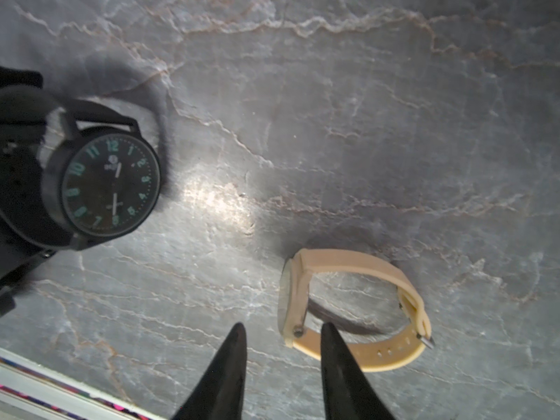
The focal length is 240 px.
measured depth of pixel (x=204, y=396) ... 64 millimeters
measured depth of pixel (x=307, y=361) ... 144 millimeters
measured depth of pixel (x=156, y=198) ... 109 millimeters
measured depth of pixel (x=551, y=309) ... 119 millimeters
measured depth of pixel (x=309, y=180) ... 107 millimeters
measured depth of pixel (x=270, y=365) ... 148 millimeters
